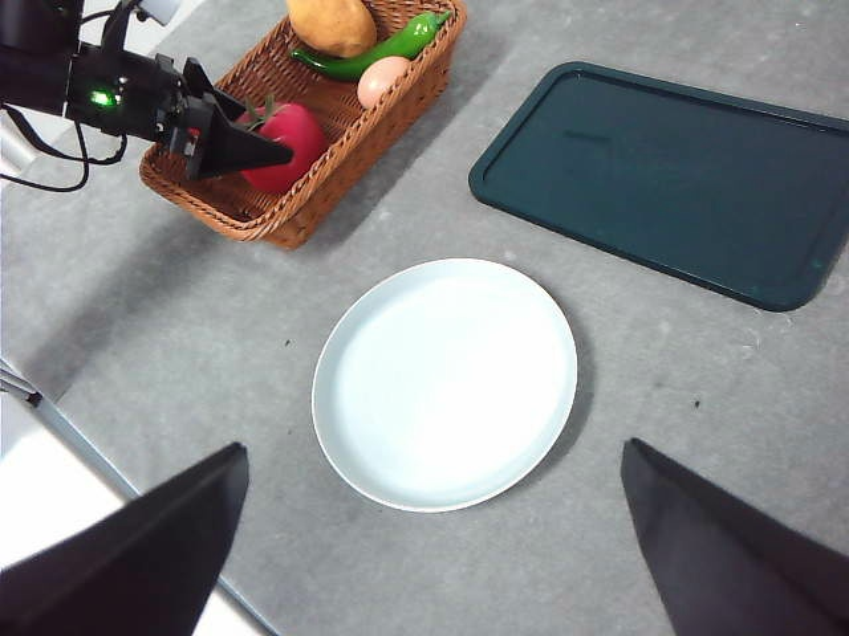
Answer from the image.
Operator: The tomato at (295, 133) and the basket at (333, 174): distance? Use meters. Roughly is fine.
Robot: Around 0.05 meters, point to point.
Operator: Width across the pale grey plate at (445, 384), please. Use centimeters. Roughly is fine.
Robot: 18 centimeters or so.
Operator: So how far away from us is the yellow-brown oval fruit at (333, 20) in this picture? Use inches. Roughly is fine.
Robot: It's 22 inches away.
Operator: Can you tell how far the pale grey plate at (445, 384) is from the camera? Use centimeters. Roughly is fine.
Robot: Somewhere near 41 centimeters.
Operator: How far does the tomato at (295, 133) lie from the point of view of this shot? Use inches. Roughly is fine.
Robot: It's 20 inches away.
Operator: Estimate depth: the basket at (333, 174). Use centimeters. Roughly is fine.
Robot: Roughly 50 centimeters from the viewpoint.
